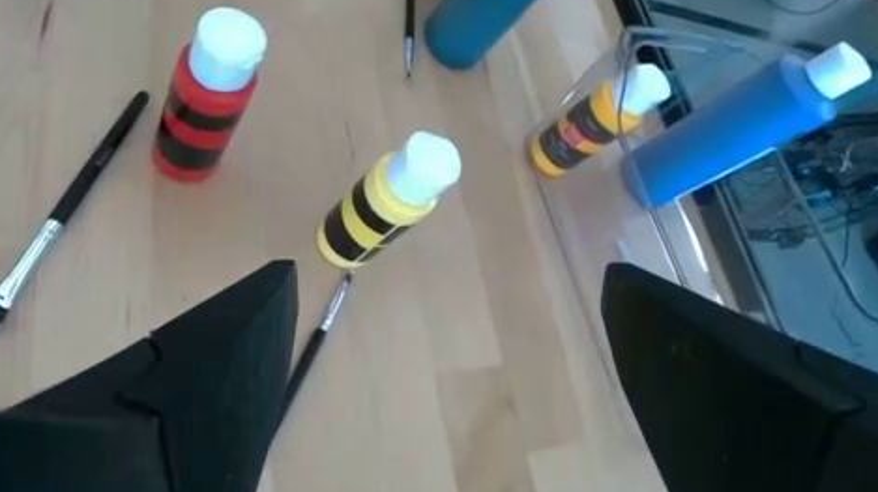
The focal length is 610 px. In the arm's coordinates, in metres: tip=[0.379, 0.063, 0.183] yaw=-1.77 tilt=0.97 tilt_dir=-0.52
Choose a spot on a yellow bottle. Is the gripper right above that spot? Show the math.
Yellow bottle: at (388, 199)
Where the gripper would land: (227, 438)
Gap right in the picture ≈ 0.042 m
Gap up in the picture ≈ 0.094 m
Picture right, in the arm's axes = (cos(yaw), sin(yaw)) = (cos(-1.77), sin(-1.77)) = (-0.198, -0.980)
Picture up, in the arm's axes = (-sin(yaw), cos(yaw)) = (0.980, -0.198)
Move = gap right × picture right + gap up × picture up = 0.042 × (-0.198, -0.980) + 0.094 × (0.980, -0.198) = (0.084, -0.060) m
New position = tip + move = (0.379, 0.063) + (0.084, -0.060) = (0.463, 0.003) m
Length of the move = √(0.084² + (-0.060)²) = 0.103 m
Lined up (within 0.02 m)? 0.103 ≥ 0.02, so no
